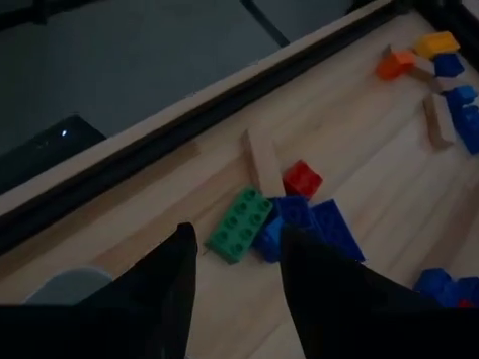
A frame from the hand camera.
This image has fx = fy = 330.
what's the real distance the green block located at (231,239) to the tan wooden block located at (443,136)
In inches, please. Just the number. -> 13.0
What gripper opening do I need for the green block located at (231,239) (inches)? Just the number. -> 1.2
Report the depth value at the tan wooden block located at (443,136). In inches, please. Just the number. -> 16.4
The green block located at (231,239): how long (inches)? Just the number. -> 2.6
